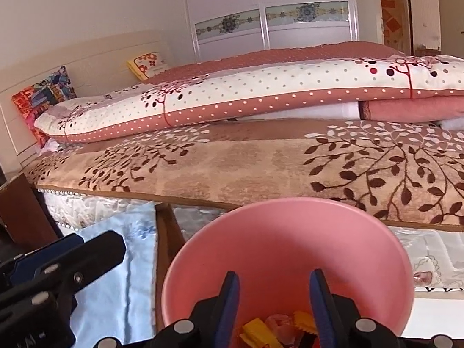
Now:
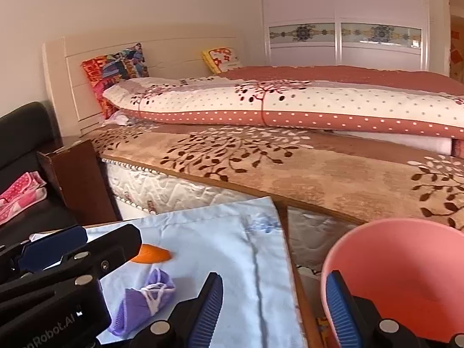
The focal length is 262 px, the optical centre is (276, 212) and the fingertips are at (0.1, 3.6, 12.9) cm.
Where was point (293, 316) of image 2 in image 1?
[149, 318]
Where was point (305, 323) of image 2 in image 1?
[158, 325]
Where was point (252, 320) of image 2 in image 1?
[120, 326]
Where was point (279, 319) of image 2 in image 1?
[138, 323]
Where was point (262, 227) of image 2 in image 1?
[139, 234]
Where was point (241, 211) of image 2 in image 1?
[125, 221]
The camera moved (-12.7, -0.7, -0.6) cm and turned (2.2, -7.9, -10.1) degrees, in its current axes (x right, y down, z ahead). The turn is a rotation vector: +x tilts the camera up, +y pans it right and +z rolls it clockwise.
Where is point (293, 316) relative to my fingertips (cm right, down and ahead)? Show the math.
In image 1: (149, 318)
Lens distortion: too large to triangulate
Estimated depth ≈ 23.8 cm
Right of the camera ≈ 1.7 cm
Down from the camera ≈ 10.0 cm
From the fingertips = (right, down, depth) - fingertips = (1.7, 10.0, 23.8) - (0.1, 3.6, 12.9) = (1.6, 6.4, 10.9) cm
Between the fingers? no
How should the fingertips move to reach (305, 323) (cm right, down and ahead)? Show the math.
In image 1: (158, 325)
Lens distortion: too large to triangulate
Estimated depth ≈ 23.3 cm
Right of the camera ≈ 2.8 cm
Down from the camera ≈ 10.6 cm
From the fingertips = (right, down, depth) - fingertips = (2.8, 10.6, 23.3) - (0.1, 3.6, 12.9) = (2.7, 7.0, 10.4) cm
Between the fingers? no
